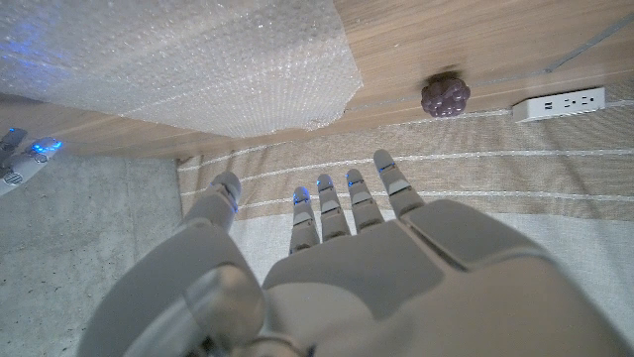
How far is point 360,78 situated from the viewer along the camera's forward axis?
0.333 meters

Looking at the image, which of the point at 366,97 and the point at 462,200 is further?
the point at 462,200

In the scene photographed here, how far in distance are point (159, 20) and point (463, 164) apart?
2.509ft

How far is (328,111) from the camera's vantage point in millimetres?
484

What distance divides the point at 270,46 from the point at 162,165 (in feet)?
3.387

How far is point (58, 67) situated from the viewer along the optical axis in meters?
0.240

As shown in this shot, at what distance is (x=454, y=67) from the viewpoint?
33.4 cm

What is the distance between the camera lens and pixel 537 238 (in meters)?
0.624

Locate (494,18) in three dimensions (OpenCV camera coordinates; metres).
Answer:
(0.184, -0.153, 0.222)

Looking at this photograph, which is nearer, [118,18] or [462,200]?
[118,18]

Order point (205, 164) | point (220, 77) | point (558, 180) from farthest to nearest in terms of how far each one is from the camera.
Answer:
point (205, 164) → point (558, 180) → point (220, 77)

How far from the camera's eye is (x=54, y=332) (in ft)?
2.242

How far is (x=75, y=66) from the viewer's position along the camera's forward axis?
0.789ft

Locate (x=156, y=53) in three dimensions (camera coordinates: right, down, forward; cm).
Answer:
(-16.3, -12.5, 22.9)

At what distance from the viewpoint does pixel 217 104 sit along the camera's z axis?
0.384 meters

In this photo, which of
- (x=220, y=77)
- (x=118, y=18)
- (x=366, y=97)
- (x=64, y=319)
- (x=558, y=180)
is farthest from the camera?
(x=64, y=319)

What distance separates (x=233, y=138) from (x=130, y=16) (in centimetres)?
54.4

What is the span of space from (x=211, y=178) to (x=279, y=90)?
2.596 ft

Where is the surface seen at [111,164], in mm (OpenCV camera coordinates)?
(-768, -71, 843)

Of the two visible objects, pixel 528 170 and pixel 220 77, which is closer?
pixel 220 77

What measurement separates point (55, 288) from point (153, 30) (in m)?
0.929

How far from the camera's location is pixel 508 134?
0.626 metres

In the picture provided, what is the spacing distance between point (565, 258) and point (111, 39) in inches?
39.98
